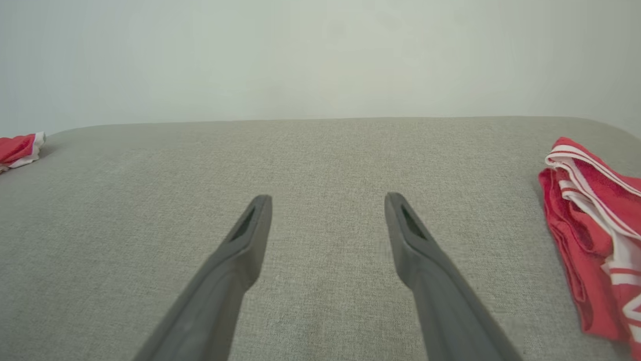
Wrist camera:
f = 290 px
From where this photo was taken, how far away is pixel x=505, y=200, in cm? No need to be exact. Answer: 24
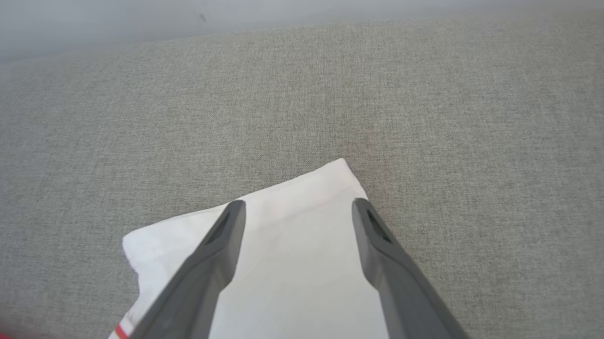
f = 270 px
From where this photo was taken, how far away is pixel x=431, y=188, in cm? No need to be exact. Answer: 13
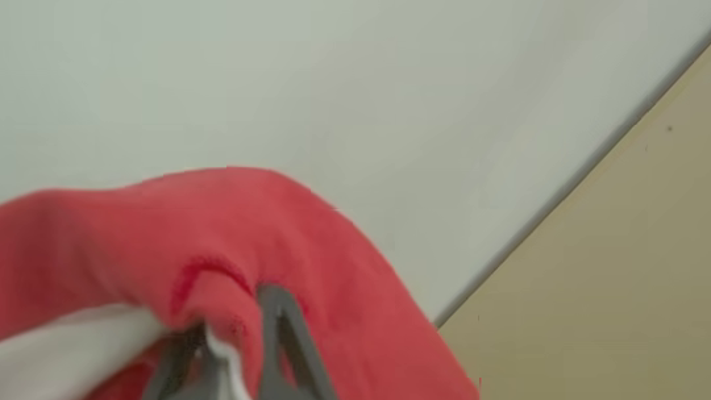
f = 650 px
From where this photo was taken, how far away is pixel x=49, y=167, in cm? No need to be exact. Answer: 57
